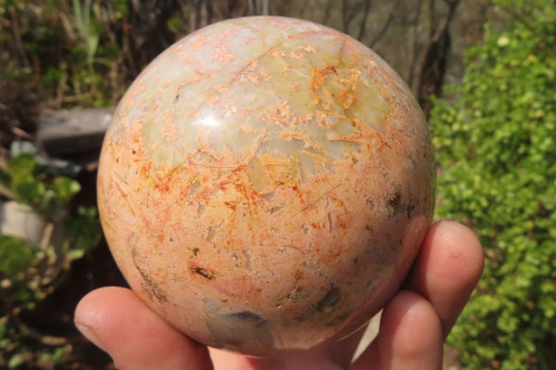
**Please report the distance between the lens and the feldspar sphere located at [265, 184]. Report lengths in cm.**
roughly 19.0 centimeters

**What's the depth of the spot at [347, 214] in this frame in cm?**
roughly 19.4 centimeters

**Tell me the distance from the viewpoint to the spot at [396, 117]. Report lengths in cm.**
roughly 20.6 centimeters

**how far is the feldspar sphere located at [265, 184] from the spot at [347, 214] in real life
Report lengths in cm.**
roughly 2.3 centimeters

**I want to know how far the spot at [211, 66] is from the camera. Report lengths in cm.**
roughly 20.3 centimeters

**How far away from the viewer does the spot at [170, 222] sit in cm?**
roughly 19.5 centimeters

